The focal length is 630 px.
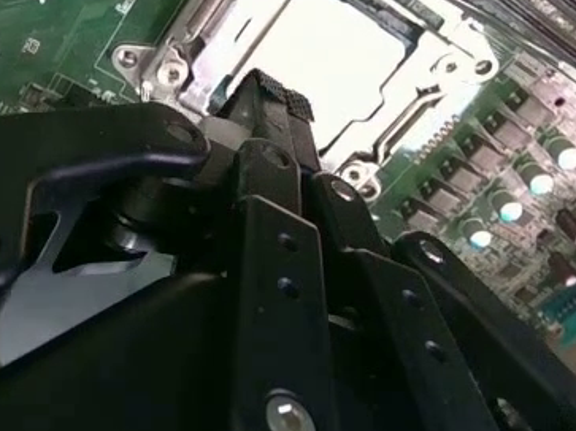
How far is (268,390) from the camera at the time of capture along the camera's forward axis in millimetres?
70

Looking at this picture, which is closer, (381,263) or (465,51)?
(381,263)

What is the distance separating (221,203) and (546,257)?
184 millimetres

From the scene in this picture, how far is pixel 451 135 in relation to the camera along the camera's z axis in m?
0.22

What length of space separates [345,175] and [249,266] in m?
0.13

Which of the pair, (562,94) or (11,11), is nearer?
(11,11)

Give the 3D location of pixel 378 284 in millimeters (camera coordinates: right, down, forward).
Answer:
(14, 10, 100)

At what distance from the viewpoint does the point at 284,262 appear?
92mm

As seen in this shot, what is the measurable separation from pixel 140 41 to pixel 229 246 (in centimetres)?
10.5

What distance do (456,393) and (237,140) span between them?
0.233 feet

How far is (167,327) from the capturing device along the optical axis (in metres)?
0.08

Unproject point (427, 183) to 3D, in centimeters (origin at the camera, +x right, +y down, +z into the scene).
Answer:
(4.9, -1.2, 22.7)

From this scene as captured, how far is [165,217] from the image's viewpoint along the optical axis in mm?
112

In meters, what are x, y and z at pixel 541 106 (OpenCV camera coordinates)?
(0.081, -0.035, 0.208)

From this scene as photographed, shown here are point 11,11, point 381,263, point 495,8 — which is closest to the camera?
point 381,263

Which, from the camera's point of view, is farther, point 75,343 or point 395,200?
point 395,200

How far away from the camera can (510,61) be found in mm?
201

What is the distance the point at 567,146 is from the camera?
0.714ft

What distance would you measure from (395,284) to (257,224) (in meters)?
0.02

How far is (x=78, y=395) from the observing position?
6.5 centimetres

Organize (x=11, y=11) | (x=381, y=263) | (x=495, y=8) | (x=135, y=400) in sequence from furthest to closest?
(x=495, y=8) → (x=11, y=11) → (x=381, y=263) → (x=135, y=400)

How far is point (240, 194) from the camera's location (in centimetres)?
10.8
